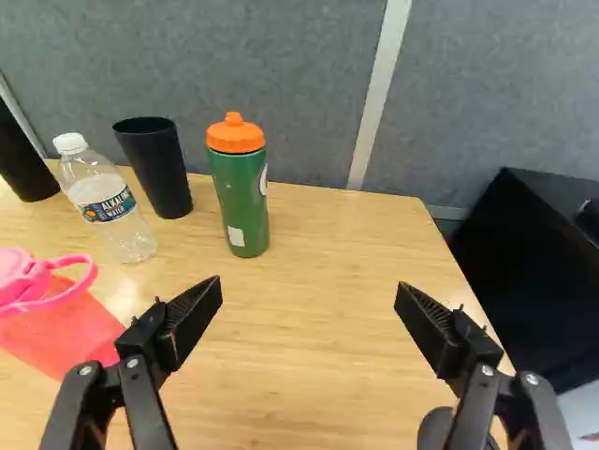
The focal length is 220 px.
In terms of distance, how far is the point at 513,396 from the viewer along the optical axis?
0.10 metres

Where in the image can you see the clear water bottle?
[111, 205]

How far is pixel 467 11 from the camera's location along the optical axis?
375mm

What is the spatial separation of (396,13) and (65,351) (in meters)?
0.63

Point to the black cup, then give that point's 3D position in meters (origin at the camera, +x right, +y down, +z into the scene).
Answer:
[157, 170], at (-0.251, -0.106, 0.369)

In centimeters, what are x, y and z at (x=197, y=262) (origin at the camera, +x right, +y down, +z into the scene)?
(-18.3, 4.8, 37.0)

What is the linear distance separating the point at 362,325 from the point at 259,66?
51.4cm

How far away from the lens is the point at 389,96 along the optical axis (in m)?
0.47

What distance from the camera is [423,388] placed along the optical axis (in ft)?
0.86

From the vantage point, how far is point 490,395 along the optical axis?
9.2 centimetres

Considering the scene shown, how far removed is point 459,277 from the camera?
15.55 inches

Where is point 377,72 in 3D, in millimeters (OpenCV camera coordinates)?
(137, -320, 442)

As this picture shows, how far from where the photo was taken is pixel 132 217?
0.32 metres

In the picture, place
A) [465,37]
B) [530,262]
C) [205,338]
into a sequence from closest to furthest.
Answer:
1. [205,338]
2. [465,37]
3. [530,262]

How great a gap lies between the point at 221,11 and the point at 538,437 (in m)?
0.62

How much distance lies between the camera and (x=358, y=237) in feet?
1.48

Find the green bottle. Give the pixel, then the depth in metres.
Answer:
(240,202), 0.307 metres

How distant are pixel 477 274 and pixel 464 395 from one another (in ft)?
2.05

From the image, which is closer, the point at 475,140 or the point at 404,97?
the point at 404,97

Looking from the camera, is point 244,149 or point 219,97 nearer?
point 244,149
